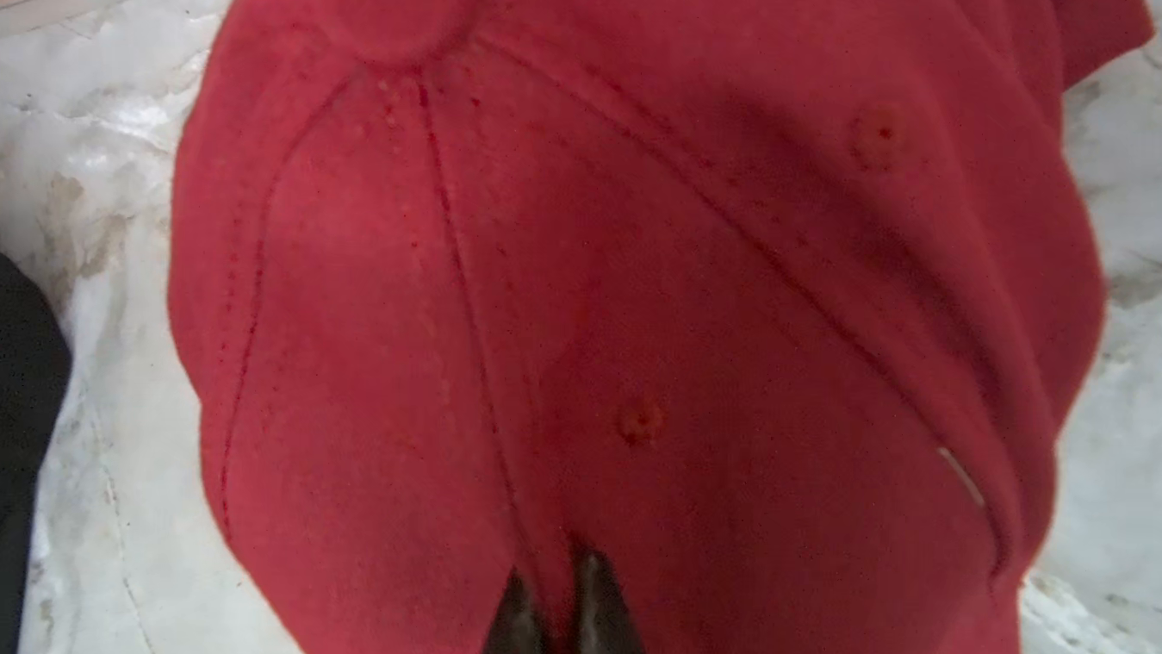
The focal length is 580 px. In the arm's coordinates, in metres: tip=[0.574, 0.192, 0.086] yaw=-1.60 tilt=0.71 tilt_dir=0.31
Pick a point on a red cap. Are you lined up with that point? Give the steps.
Red cap: pixel (669, 18)
Where the gripper would land if lowered vertically: (630, 510)
Gap right in the picture: about 0.021 m
Gap up in the picture: about 0.078 m
Picture right, in the arm's axes = (cos(yaw), sin(yaw)) = (cos(-1.60), sin(-1.60)) = (-0.029, -1.000)
Picture up, in the arm's axes = (-sin(yaw), cos(yaw)) = (1.000, -0.029)
Move = gap right * picture right + gap up * picture up = 0.021 * (-0.029, -1.000) + 0.078 * (1.000, -0.029) = (0.077, -0.023) m
Goal = tip + move = (0.574, 0.192) + (0.077, -0.023) = (0.651, 0.169) m
Distance to move = sqrt(0.077^2 + (-0.023)^2) = 0.080 m
Lined up (within 0.02 m)? 0.080 >= 0.02, so no
